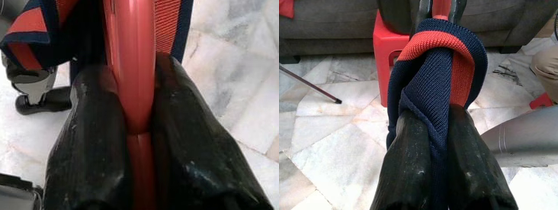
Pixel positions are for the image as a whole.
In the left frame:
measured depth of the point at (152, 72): 6.7 centimeters.
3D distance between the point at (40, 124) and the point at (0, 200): 47.8 centimeters.
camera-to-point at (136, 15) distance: 6.3 centimeters.
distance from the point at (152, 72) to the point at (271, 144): 91.6 centimeters.
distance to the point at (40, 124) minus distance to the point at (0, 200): 46.3 centimeters.
